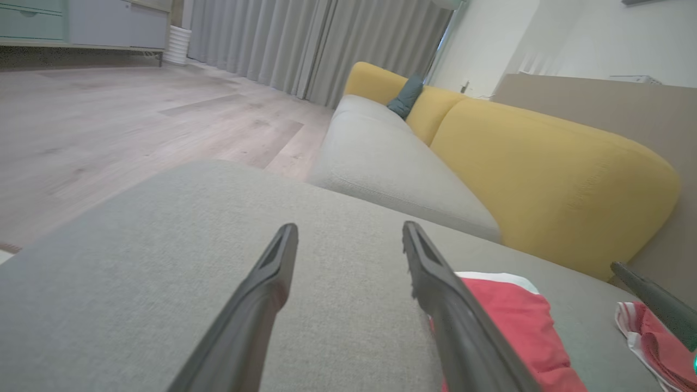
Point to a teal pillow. column 405, row 97
